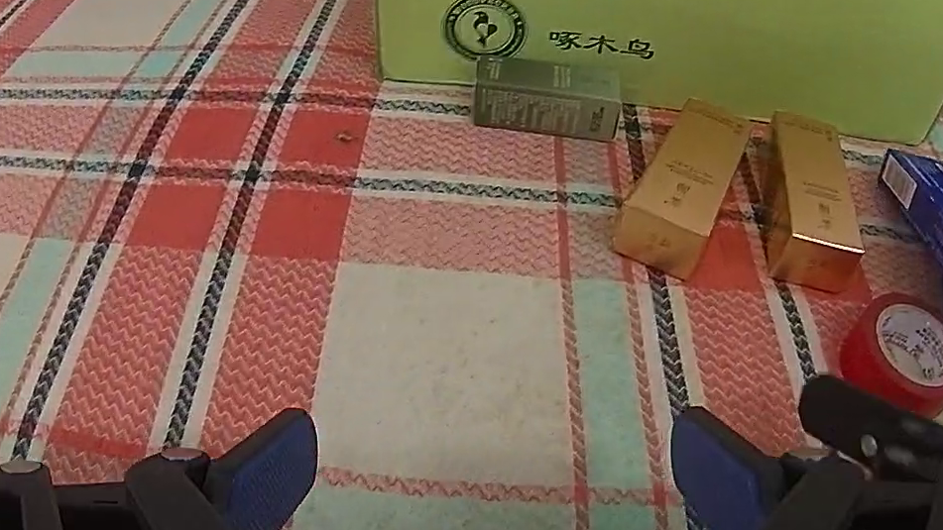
Question: Give me the longest visible dimension of the grey box @ column 554, row 98.
A. 60 mm
B. 30 mm
Answer: A

Question: Which is nearest the camera out of the grey box @ column 554, row 98 and the gold box @ column 813, row 233?
A. the grey box
B. the gold box
Answer: B

Question: Does the grey box @ column 554, row 98 surpass 50 mm in width?
A. No
B. Yes
Answer: A

Question: Could you tell me the width of the brown box @ column 670, row 210?
A. 73 mm
B. 19 mm
C. 29 mm
D. 46 mm
Answer: C

Question: how far away is the grey box @ column 554, row 98 from the gold box @ column 813, row 233
A. 63 mm
B. 116 mm
Answer: B

Question: i need the depth for the brown box @ column 670, row 210
A. 489 mm
B. 966 mm
C. 248 mm
Answer: C

